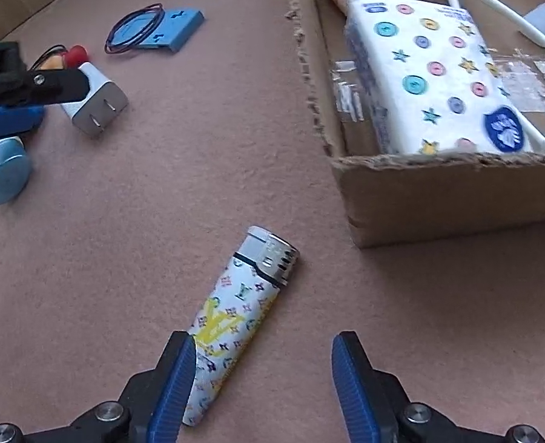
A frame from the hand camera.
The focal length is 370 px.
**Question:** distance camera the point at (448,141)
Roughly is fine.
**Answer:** ~103mm

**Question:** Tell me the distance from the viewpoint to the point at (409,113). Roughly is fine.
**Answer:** ~106mm

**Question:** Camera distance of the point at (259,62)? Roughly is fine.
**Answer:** ~196mm

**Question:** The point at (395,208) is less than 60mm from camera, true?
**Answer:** No

